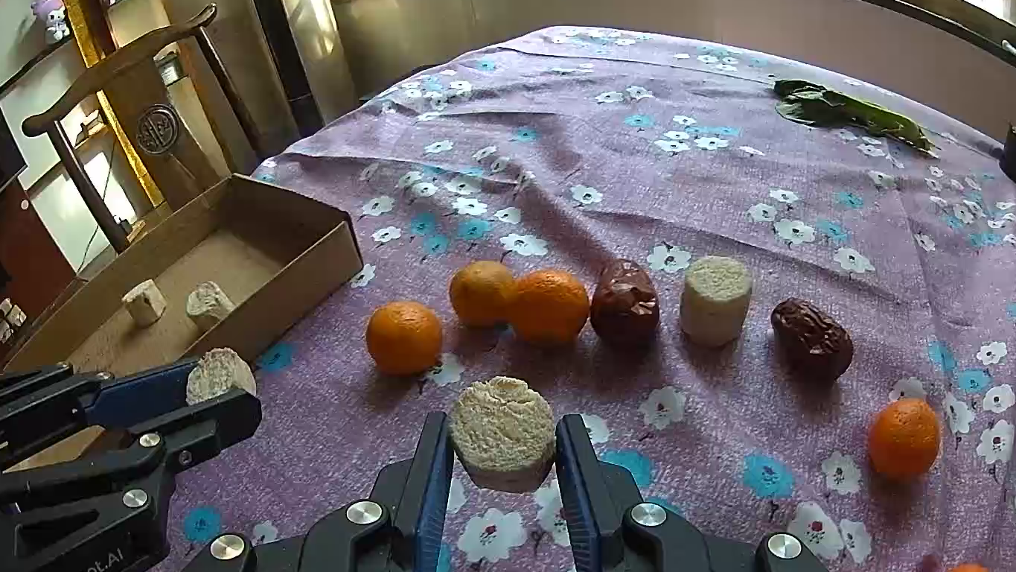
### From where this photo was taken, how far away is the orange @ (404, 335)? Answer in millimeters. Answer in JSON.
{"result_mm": 197}

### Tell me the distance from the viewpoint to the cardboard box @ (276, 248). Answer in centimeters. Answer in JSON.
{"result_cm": 31.1}

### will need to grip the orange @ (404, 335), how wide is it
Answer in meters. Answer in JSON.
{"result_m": 0.035}

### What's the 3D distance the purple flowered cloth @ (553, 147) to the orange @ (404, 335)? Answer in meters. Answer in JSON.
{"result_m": 0.216}

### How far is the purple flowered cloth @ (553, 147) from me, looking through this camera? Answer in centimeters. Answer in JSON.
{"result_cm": 34.2}

